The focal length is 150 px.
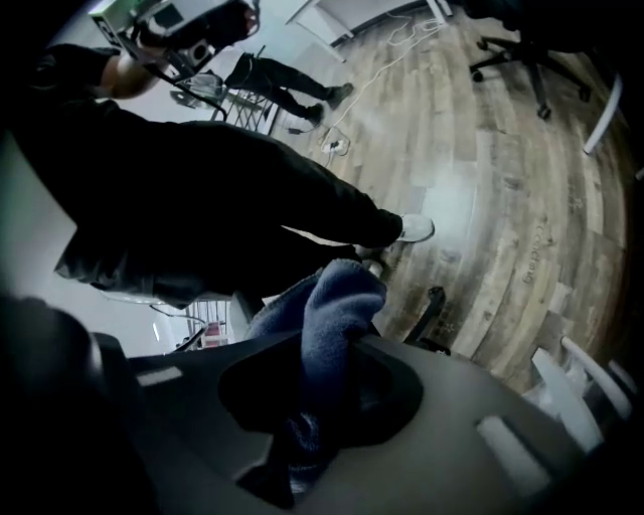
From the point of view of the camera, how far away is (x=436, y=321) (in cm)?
51.4

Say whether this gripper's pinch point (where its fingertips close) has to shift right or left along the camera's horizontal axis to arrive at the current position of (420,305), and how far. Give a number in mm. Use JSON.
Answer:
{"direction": "right", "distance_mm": 411}

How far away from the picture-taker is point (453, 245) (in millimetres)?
488

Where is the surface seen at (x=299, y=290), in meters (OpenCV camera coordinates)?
(-0.019, 0.025, 0.110)

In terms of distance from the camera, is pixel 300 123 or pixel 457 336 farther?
pixel 300 123

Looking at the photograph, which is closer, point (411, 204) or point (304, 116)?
point (411, 204)

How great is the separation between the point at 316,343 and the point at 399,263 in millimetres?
665

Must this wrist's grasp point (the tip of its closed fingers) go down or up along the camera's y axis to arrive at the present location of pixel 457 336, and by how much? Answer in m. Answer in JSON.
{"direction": "down", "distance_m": 0.260}

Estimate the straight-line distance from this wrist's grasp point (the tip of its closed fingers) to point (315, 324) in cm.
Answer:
2.2

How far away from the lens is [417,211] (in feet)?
1.955

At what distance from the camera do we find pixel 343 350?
7.7 centimetres

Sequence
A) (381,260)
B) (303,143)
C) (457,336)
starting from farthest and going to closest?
(303,143) → (381,260) → (457,336)

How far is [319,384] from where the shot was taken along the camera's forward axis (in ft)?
0.230

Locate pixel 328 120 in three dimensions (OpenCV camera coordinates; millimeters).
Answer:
(31, -1160, 1035)

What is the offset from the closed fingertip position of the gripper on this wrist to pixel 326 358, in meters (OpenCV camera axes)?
(0.008, 0.003, -0.032)

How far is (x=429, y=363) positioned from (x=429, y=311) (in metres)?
0.535

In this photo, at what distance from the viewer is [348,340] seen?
0.081 metres

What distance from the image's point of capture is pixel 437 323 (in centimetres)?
51.0

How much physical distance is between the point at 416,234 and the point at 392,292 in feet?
0.915

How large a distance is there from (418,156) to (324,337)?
0.841m

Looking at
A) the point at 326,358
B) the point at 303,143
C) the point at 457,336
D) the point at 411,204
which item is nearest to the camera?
the point at 326,358

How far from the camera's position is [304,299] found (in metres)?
0.107

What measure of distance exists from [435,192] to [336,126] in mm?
940

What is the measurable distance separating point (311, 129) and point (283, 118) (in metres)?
1.034

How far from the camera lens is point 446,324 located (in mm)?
483

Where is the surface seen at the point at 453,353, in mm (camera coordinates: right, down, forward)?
(518, 392, 442)

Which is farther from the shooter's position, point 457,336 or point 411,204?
point 411,204
